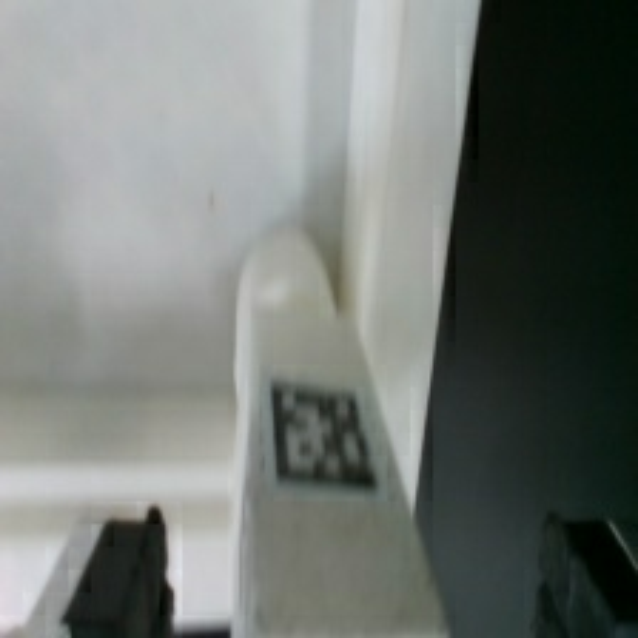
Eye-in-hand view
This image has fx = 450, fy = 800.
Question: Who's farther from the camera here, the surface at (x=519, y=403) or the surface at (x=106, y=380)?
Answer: surface at (x=519, y=403)

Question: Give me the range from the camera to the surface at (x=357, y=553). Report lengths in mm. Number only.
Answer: 77

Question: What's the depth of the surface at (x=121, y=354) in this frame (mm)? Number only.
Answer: 153

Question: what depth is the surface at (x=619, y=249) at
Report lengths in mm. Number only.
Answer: 178

